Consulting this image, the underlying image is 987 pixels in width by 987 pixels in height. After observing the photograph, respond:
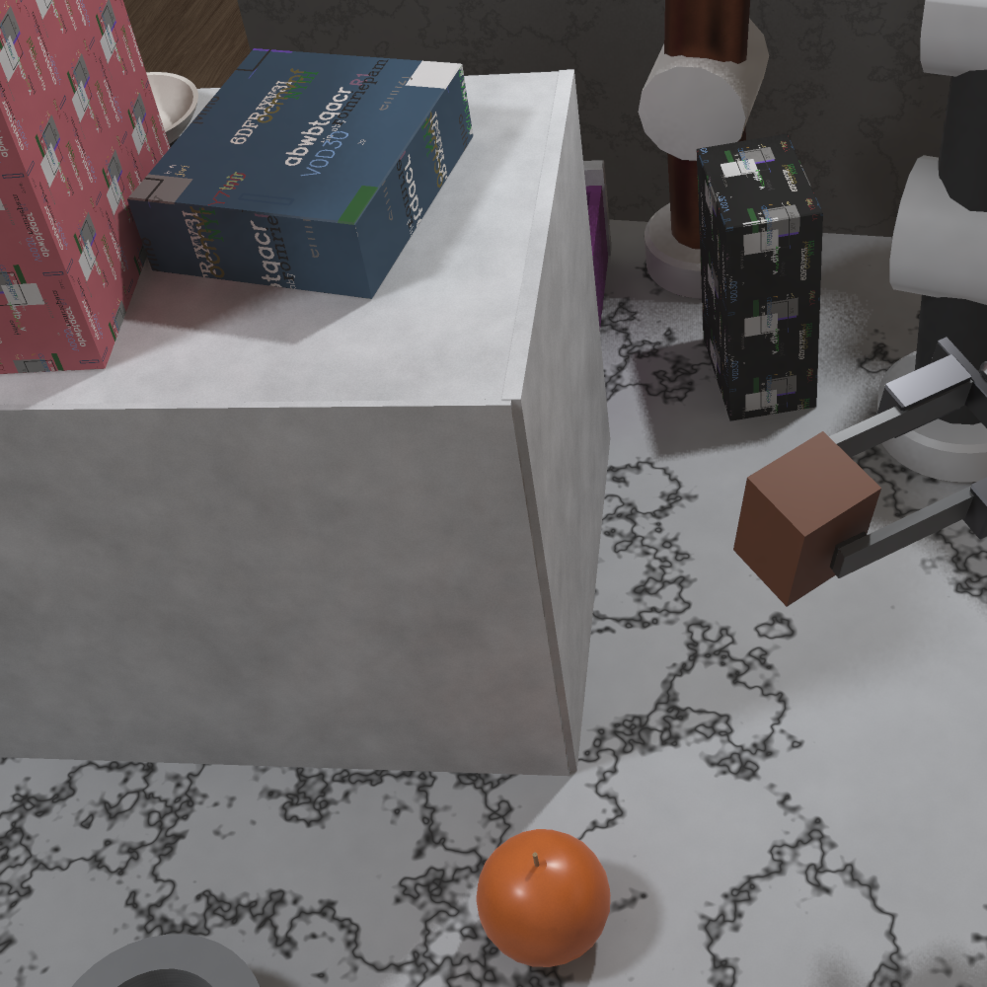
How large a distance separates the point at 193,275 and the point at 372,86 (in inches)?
5.51

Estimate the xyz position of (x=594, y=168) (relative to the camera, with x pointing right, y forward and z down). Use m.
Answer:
(0.078, 1.175, -0.250)

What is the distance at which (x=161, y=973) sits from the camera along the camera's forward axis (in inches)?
31.40

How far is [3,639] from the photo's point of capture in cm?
87.3

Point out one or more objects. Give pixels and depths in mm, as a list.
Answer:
- box [305,171]: 765 mm

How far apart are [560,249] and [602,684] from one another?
0.916ft

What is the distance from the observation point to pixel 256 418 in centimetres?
72.0

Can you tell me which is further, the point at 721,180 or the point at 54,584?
the point at 721,180

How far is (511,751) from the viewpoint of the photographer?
892 millimetres

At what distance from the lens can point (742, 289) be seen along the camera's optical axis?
3.322 feet

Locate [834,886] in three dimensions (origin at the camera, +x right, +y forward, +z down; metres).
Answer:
(0.185, 0.832, 0.214)

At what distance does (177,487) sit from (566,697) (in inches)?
9.76

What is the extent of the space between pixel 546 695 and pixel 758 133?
0.738 meters

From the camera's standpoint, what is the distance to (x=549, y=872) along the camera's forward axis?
786mm

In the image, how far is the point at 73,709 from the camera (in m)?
0.916

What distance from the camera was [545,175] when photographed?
81.7 centimetres

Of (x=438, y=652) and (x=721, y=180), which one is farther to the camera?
(x=721, y=180)

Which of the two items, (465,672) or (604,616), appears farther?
(604,616)
